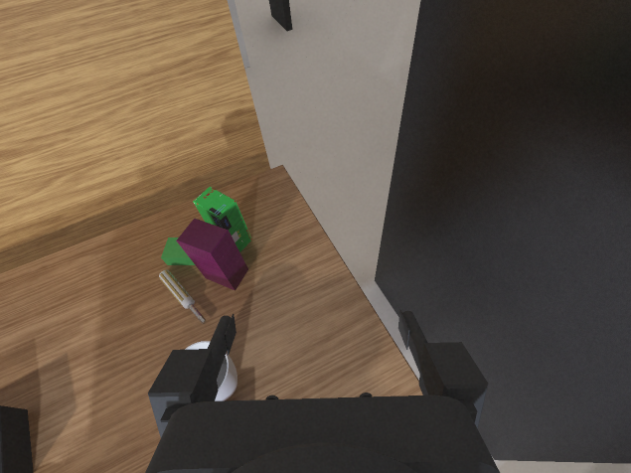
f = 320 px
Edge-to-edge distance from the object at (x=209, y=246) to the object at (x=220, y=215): 2 cm
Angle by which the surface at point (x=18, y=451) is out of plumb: 0°
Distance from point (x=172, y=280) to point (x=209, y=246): 13 cm
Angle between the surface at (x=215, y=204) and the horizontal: 0°
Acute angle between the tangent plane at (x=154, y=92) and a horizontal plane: 90°
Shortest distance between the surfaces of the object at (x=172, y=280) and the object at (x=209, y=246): 3 cm
